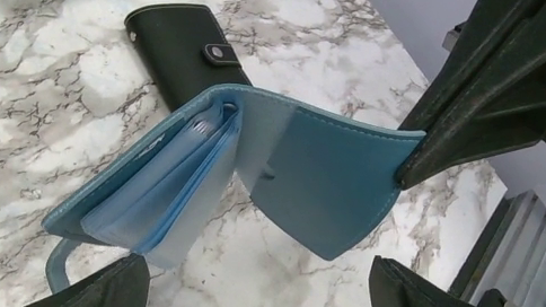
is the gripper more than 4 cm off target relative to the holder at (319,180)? No.
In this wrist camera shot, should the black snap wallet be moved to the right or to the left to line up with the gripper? right
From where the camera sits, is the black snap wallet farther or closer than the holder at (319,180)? farther
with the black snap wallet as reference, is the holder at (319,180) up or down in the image down
